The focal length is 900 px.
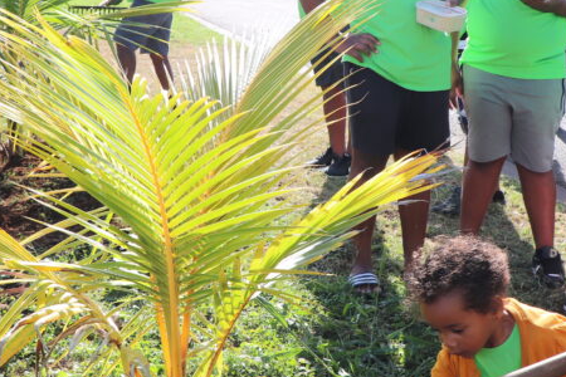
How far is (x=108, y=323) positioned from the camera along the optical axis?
2.68 m

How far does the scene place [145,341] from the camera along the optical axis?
3963 mm

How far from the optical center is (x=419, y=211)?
175 inches

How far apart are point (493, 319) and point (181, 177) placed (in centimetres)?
104

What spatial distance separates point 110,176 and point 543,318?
1.42m

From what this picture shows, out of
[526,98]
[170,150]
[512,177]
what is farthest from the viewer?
[512,177]

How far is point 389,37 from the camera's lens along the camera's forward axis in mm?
4359

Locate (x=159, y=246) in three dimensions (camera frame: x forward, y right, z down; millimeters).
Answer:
(2543, -352, 166)

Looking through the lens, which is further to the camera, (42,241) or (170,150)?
(42,241)

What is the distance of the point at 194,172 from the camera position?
2.45m

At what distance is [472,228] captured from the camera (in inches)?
188

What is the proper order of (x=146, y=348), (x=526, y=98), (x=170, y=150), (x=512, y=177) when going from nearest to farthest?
(x=170, y=150) → (x=146, y=348) → (x=526, y=98) → (x=512, y=177)

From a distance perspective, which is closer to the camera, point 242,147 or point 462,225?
point 242,147

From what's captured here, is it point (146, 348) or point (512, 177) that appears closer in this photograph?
point (146, 348)

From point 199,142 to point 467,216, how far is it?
8.62 ft

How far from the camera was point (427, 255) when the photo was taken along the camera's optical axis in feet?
9.06

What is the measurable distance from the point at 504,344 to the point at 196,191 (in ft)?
3.58

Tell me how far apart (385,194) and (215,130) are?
1.97 ft

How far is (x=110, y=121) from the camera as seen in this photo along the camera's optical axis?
8.11ft

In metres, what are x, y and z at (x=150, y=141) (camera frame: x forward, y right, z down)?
(2.42, -0.36, -0.13)

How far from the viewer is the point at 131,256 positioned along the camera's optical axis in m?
2.58

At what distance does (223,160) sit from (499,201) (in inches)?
153

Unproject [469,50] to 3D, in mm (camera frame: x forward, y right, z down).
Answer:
(4796, 989, -729)
